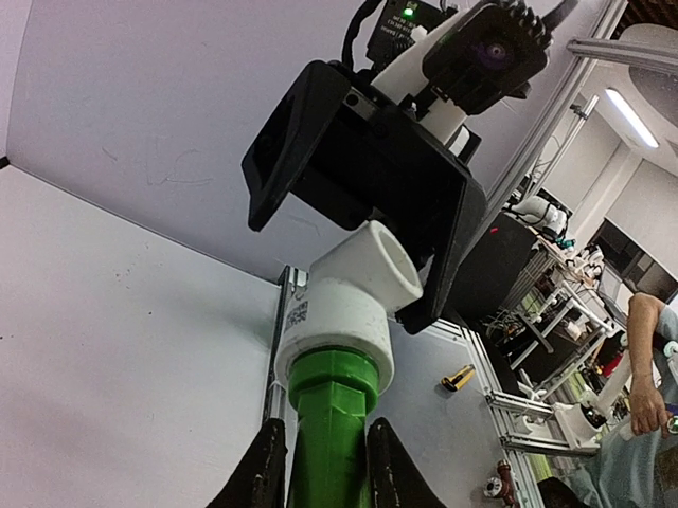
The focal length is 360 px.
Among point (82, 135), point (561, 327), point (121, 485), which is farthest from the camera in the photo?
point (561, 327)

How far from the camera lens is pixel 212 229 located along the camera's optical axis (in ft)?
2.339

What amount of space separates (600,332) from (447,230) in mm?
2497

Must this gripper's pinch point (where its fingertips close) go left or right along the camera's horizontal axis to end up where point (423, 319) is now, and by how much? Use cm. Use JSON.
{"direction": "right", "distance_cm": 3.6}

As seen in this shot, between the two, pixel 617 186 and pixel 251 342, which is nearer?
pixel 251 342

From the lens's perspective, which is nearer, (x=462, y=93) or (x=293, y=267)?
(x=462, y=93)

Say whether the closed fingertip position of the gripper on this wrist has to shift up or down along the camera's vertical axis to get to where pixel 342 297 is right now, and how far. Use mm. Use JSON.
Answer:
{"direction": "up", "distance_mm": 36}

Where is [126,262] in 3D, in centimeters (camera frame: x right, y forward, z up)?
(-36.6, 57.9, -2.8)

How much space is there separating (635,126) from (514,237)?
3.701m

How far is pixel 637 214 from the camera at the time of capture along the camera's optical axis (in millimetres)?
4038

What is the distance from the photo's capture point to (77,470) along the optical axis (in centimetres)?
28.4

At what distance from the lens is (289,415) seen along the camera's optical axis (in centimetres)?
49.0

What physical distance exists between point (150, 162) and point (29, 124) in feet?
1.094

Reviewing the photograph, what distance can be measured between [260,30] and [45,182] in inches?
21.92

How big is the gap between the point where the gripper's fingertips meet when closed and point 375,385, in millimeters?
18

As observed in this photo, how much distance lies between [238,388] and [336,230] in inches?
14.62

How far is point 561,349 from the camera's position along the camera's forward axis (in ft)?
6.989

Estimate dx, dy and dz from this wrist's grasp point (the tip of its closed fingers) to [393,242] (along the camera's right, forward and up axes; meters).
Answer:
(0.022, 0.034, 0.053)

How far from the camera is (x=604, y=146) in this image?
4181 millimetres

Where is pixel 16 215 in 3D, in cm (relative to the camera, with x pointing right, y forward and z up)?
(-59.4, 50.2, 6.1)

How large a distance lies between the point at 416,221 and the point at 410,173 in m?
0.028

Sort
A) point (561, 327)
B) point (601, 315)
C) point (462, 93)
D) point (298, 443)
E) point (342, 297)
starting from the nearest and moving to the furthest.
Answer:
point (298, 443) < point (342, 297) < point (462, 93) < point (601, 315) < point (561, 327)

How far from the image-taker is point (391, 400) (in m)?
0.614

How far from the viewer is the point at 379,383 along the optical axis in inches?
4.18

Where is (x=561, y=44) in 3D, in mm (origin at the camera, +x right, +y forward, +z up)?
(446, 518, 390)

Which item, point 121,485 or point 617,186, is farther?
point 617,186

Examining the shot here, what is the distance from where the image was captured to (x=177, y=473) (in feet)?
1.148
